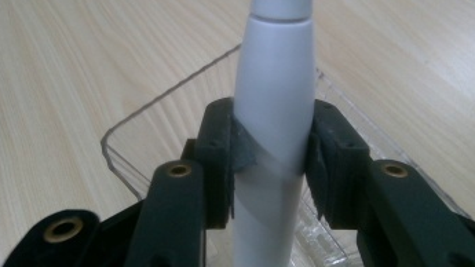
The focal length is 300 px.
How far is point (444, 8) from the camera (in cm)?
31.1
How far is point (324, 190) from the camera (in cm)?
7.8
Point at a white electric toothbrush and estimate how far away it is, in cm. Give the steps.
Pixel: (274, 87)
Opposite edges: (234, 101), (313, 101)
Span in the image = 313 − 234 = 79 px
Real span ≈ 2.2 cm
Distance from the camera = focal length × real span ÷ span in the image = 300 × 2.2 ÷ 79 = 8.4 cm
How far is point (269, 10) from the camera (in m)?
0.07
